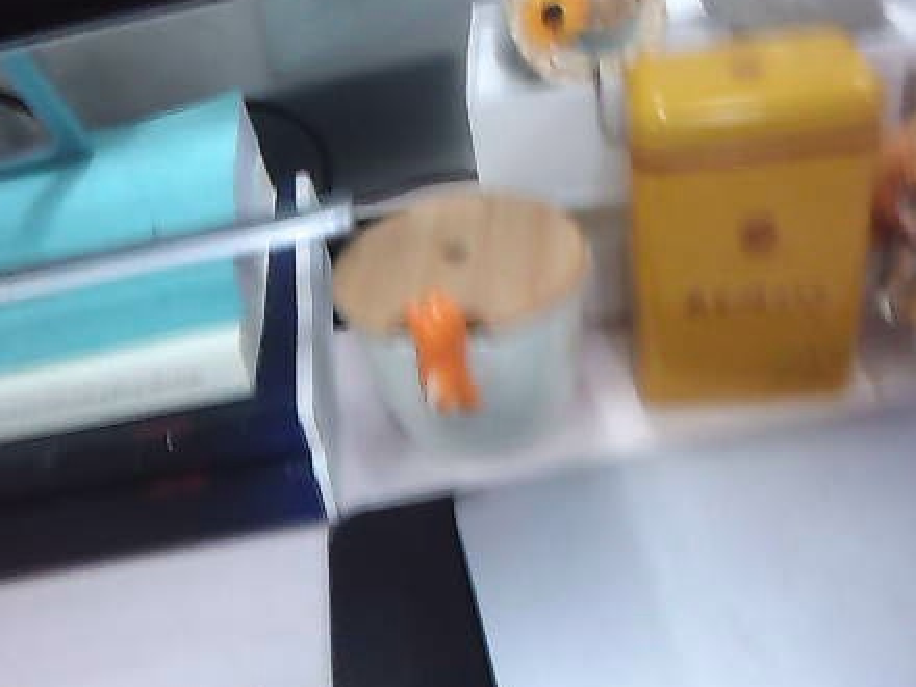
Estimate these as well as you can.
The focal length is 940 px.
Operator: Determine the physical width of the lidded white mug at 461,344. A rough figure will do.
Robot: 4 inches
